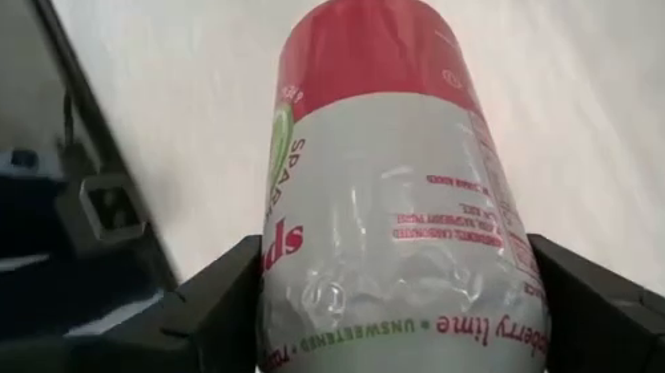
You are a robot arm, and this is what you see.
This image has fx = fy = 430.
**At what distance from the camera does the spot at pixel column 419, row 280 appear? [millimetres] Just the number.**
78

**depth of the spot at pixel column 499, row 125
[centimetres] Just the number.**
28.7

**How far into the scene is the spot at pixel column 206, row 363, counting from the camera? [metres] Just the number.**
0.072

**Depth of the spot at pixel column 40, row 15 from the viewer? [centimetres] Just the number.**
36.8

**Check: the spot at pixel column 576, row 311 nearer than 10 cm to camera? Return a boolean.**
true

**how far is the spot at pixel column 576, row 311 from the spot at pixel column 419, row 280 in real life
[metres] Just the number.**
0.032

